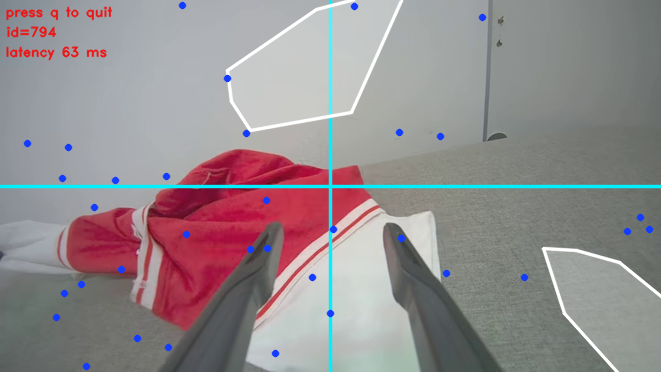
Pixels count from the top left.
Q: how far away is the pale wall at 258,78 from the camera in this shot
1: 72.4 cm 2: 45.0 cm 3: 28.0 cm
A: 2: 45.0 cm
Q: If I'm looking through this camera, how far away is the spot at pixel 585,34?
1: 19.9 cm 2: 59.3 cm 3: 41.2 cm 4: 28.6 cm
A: 3: 41.2 cm
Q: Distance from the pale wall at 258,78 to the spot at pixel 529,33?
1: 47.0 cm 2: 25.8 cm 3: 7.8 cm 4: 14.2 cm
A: 1: 47.0 cm
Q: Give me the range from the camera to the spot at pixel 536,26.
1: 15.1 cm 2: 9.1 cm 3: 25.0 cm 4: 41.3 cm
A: 4: 41.3 cm
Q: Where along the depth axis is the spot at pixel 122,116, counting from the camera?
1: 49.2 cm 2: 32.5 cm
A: 1: 49.2 cm
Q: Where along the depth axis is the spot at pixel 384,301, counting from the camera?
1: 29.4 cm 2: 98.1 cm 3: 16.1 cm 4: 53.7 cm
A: 3: 16.1 cm
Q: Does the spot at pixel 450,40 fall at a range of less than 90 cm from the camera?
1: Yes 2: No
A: 1: Yes
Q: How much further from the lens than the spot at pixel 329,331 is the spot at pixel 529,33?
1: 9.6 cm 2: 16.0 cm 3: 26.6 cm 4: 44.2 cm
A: 3: 26.6 cm
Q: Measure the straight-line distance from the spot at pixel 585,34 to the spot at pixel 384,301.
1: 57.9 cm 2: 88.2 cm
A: 1: 57.9 cm
